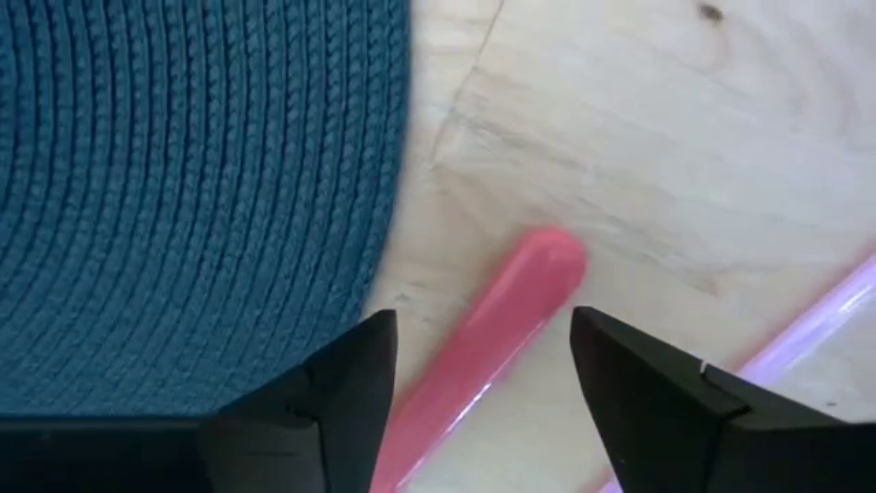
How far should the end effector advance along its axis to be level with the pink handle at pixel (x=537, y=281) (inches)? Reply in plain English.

The forward offset of the pink handle at pixel (x=537, y=281) from the gripper's fingertips along the gripper's axis is 0.5 in.

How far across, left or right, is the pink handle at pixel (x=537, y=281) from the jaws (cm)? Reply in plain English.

Taken left-right from the claw, the pink handle at pixel (x=537, y=281) is located 1.6 cm to the right.

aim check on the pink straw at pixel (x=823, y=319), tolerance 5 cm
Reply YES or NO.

NO

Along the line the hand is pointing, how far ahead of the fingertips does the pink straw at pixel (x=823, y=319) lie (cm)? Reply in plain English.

In the gripper's forward direction, the gap from the tips to the pink straw at pixel (x=823, y=319) measures 0.6 cm.

